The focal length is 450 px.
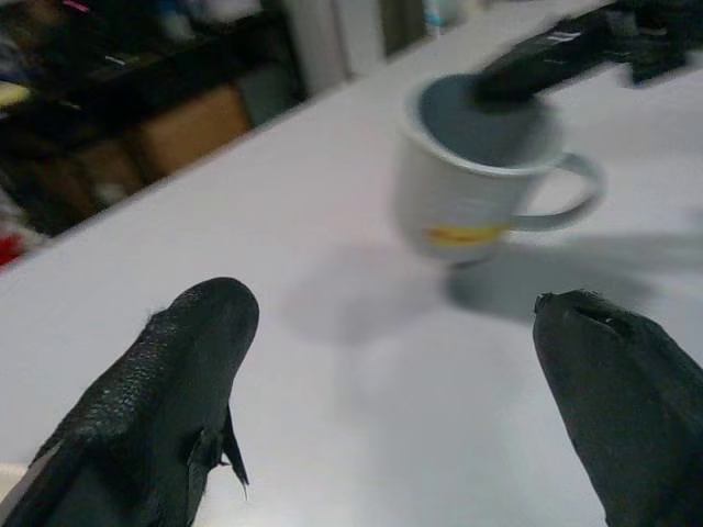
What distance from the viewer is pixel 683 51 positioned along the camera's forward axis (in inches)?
8.45

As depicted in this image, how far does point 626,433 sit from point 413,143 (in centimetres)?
18.1

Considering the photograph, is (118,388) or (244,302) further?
(244,302)

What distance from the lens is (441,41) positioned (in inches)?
32.97

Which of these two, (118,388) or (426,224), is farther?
(426,224)

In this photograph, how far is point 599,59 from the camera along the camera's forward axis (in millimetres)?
223

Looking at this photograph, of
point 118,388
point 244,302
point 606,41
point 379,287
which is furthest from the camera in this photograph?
point 379,287

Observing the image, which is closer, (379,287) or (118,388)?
(118,388)

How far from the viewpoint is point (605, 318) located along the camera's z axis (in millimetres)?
77

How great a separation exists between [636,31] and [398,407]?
22.3 cm

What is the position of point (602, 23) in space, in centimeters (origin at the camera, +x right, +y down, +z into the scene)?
(11.9, -11.6, 21.5)

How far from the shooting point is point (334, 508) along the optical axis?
211mm

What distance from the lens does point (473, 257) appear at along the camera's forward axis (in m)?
0.263

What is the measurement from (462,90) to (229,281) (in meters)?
0.215

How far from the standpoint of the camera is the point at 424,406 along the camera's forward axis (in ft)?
0.801

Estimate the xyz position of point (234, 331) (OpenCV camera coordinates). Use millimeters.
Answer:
(-22, 12, 83)

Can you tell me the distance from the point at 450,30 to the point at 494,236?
30.34 inches

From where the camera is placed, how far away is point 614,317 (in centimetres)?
7.6

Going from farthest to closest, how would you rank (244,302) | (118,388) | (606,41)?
(606,41) > (244,302) > (118,388)

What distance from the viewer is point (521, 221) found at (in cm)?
25.5

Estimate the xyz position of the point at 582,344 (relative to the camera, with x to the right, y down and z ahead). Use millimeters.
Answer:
(41, 15, 81)

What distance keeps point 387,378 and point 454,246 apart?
3.37 inches

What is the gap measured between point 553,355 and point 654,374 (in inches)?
0.99
